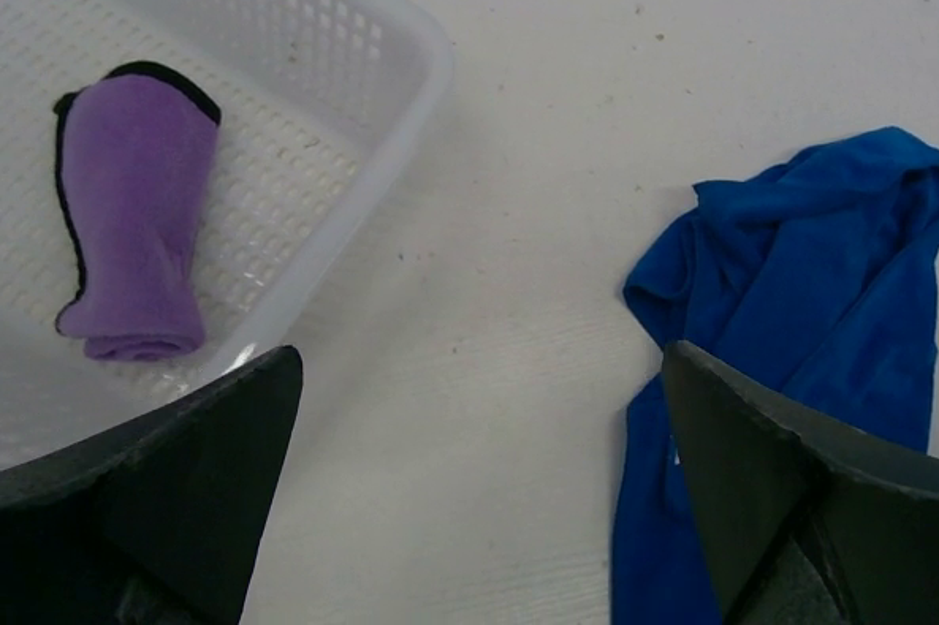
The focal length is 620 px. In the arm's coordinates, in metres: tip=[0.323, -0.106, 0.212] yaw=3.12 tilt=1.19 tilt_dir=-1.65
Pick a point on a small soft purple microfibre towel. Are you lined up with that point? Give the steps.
Small soft purple microfibre towel: pixel (138, 133)
Spot straight below the gripper: (446, 419)
Gap right in the image ≈ -0.157 m
Gap up in the image ≈ 0.128 m
Image right, in the arm's axes = (cos(yaw), sin(yaw)) = (cos(3.12), sin(3.12)) = (-1.000, 0.022)
Image up, in the arm's axes = (-sin(yaw), cos(yaw)) = (-0.022, -1.000)
Move = gap right × image right + gap up × image up = -0.157 × (-1.000, 0.022) + 0.128 × (-0.022, -1.000) = (0.154, -0.131) m
Target = tip + move = (0.323, -0.106) + (0.154, -0.131) = (0.477, -0.237) m
Distance to move = √(0.154² + (-0.131)²) = 0.202 m
Lined up (within 0.02 m)? 0.202 ≥ 0.02, so no
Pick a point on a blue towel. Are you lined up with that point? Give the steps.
Blue towel: pixel (797, 272)
Spot straight below the gripper: (446, 419)
Gap right in the image ≈ 0.201 m
Gap up in the image ≈ 0.082 m
Image right, in the arm's axes = (cos(yaw), sin(yaw)) = (cos(3.12), sin(3.12)) = (-1.000, 0.022)
Image up, in the arm's axes = (-sin(yaw), cos(yaw)) = (-0.022, -1.000)
Move = gap right × image right + gap up × image up = 0.201 × (-1.000, 0.022) + 0.082 × (-0.022, -1.000) = (-0.203, -0.078) m
Target = tip + move = (0.323, -0.106) + (-0.203, -0.078) = (0.120, -0.184) m
Distance to move = √((-0.203)² + (-0.078)²) = 0.217 m
Lined up (within 0.02 m)? 0.217 ≥ 0.02, so no
